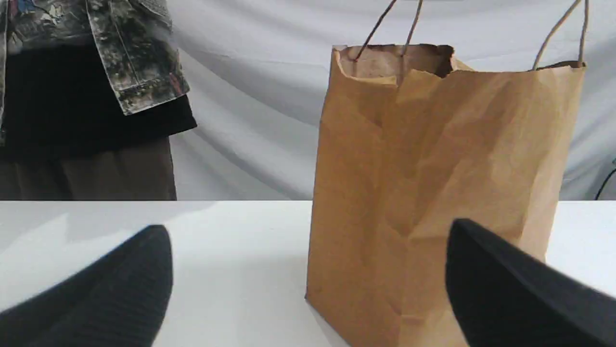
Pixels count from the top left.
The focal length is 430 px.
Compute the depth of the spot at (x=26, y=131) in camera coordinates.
Somewhere near 67.4 cm.
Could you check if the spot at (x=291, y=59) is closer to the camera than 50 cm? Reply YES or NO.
NO.
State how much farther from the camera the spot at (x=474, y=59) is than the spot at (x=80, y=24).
It's 56.8 cm farther away.
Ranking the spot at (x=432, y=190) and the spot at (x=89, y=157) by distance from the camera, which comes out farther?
the spot at (x=89, y=157)
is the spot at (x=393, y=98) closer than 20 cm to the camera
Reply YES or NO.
NO.
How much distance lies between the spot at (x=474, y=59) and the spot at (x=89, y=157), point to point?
Around 100.6 cm.
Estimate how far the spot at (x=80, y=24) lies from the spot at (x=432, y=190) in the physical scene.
About 58.2 cm.
